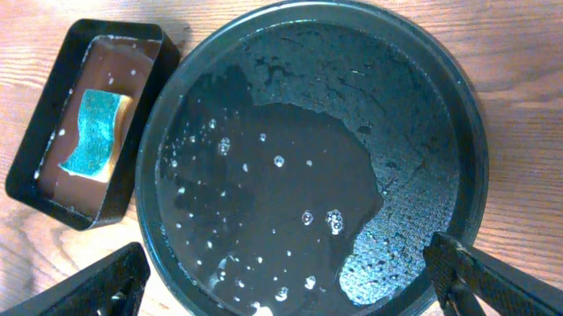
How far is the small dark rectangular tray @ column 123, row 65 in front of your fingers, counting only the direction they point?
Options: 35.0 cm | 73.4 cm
35.0 cm
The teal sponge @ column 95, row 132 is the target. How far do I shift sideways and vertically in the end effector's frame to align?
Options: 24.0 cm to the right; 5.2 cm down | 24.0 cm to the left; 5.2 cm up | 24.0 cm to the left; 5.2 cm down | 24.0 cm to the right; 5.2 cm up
24.0 cm to the left; 5.2 cm down
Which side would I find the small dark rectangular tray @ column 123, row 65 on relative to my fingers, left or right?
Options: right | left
left
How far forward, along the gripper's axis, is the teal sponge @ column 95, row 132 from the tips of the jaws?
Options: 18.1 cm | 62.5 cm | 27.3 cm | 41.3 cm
27.3 cm
